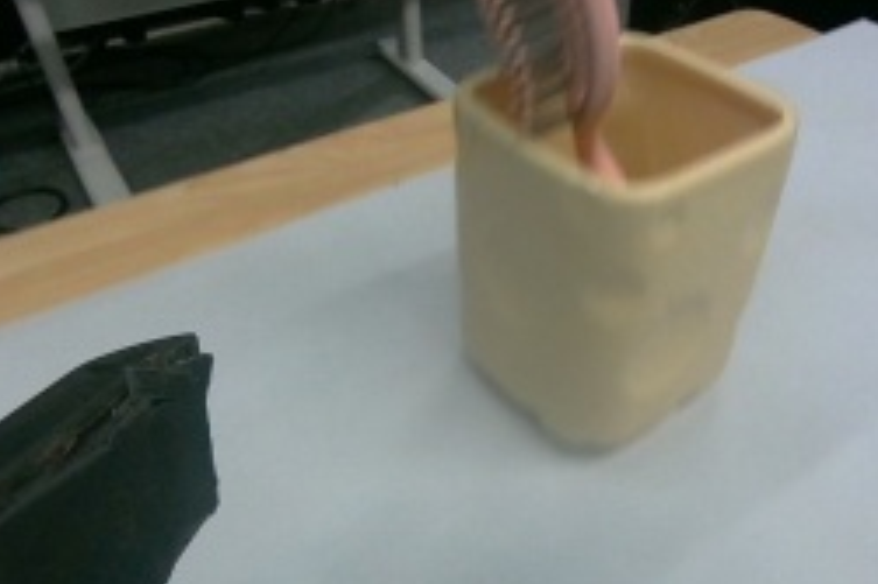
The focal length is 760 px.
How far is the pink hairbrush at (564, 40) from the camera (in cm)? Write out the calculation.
True span ≈ 3.0 cm
Endpoints: (502, 61), (618, 22)
Span in the image = √((618 - 502)² + (61 - 22)²) = 122 px
Depth = focal length × true span / span in the image = 760 × 3.0 / 122 = 18.7 cm
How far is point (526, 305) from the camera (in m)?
0.24
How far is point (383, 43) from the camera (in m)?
1.88
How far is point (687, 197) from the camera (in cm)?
19.7
